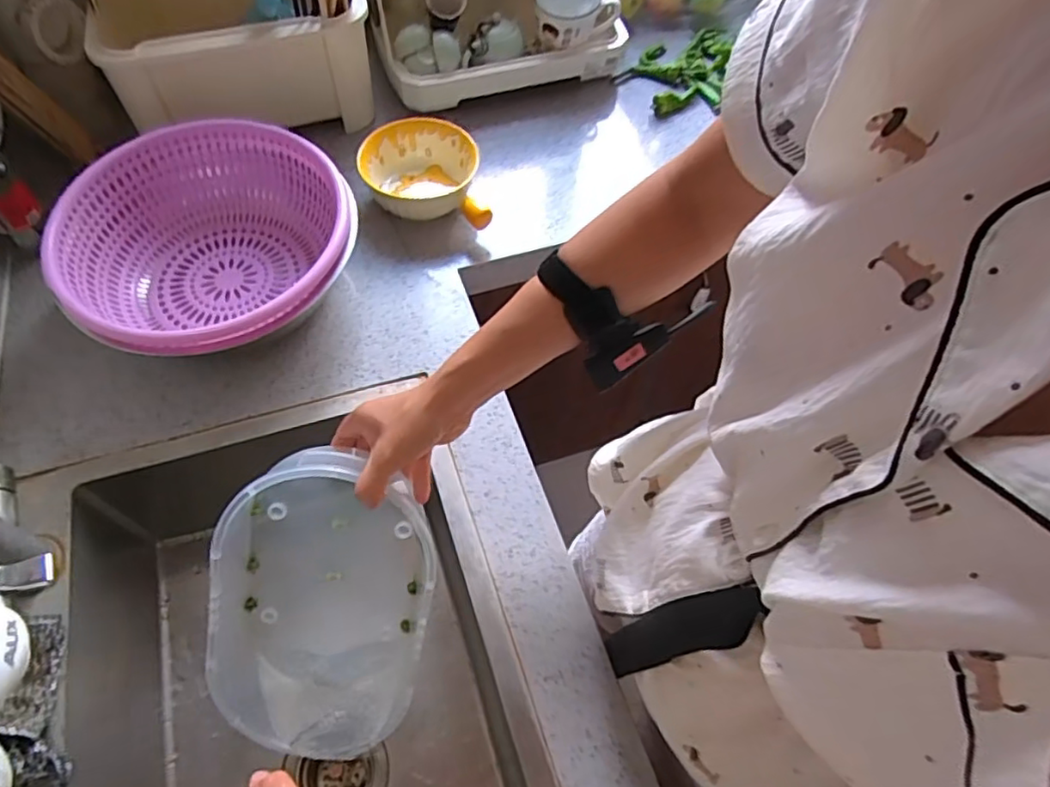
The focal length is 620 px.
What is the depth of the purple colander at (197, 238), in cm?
70.2
